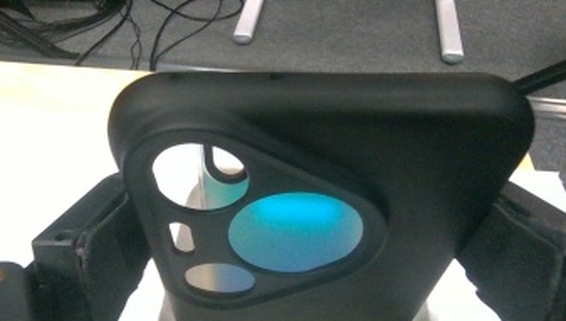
Question: If I drew a straight line from the black phone case near x=377, y=168 to the spot at x=162, y=222, how long would it be? Give it in centimetres. Return JSON.
Answer: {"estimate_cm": 4.5}

Question: So how far away from us is the black phone case near x=377, y=168 in this picture? Give it in centimetres. Return JSON.
Answer: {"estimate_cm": 6.9}

Question: Could you work out the distance between the spot at x=491, y=88 and the spot at x=210, y=215? Give it in centimetres. Return JSON.
Answer: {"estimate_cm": 5.7}

Question: How far does the camera sit from the spot at x=162, y=222? Give it in centimetres. Return JSON.
Answer: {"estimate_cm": 7.5}

Question: Estimate, in the real 3D scene, the distance from the spot at x=73, y=136 to the spot at x=32, y=0. Give it in centimetres. Return JSON.
Answer: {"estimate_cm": 138.0}

Question: camera to the spot at x=474, y=263 distance pls
Give it in centimetres. Return JSON.
Answer: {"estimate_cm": 8.4}

